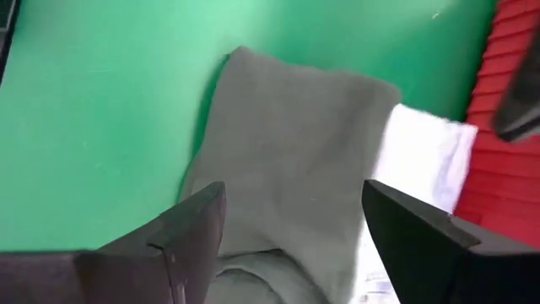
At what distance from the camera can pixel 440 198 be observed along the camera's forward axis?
386 mm

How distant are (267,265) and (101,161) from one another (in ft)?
0.580

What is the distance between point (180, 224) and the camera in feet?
0.229

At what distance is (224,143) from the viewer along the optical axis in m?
0.270

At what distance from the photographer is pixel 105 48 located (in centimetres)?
24.3

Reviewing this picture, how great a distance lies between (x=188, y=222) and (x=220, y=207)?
0.085 ft

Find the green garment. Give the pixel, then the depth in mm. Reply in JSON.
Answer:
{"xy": [287, 136], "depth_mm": 262}

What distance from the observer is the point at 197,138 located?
11.24 inches

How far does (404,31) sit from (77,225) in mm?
468

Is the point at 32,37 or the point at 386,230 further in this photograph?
the point at 32,37

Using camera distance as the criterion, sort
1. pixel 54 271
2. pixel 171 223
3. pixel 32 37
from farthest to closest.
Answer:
pixel 32 37, pixel 171 223, pixel 54 271

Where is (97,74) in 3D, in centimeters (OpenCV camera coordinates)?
(-15.3, -7.0, 24.3)

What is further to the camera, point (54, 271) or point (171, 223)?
point (171, 223)

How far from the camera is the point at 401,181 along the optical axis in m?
0.360

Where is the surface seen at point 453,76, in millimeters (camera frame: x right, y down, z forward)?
(307, -127, 452)

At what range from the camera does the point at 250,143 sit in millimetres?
266

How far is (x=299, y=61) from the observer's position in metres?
0.329

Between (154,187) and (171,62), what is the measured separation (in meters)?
0.123
